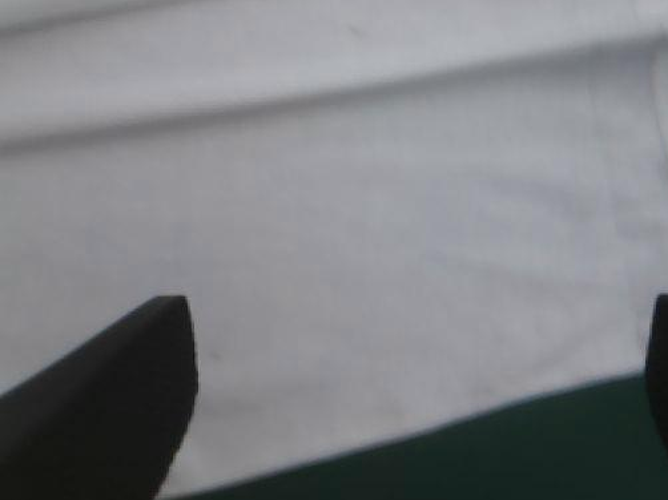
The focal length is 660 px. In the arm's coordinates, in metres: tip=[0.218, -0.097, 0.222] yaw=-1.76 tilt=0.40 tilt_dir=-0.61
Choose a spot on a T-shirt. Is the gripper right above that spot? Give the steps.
T-shirt: pixel (399, 214)
Where the gripper would land: (363, 247)
Gap right in the image ≈ 0.015 m
Gap up in the image ≈ 0.013 m
Image right, in the arm's axes = (cos(yaw), sin(yaw)) = (cos(-1.76), sin(-1.76)) = (-0.188, -0.982)
Image up, in the arm's axes = (-sin(yaw), cos(yaw)) = (0.982, -0.188)
Move = gap right × image right + gap up × image up = 0.015 × (-0.188, -0.982) + 0.013 × (0.982, -0.188) = (0.010, -0.017) m
New position = tip + move = (0.218, -0.097) + (0.010, -0.017) = (0.228, -0.114) m
Length of the move = √(0.010² + (-0.017)²) = 0.01972 m
Lined up (within 0.02 m)? 0.01972 < 0.02, so yes
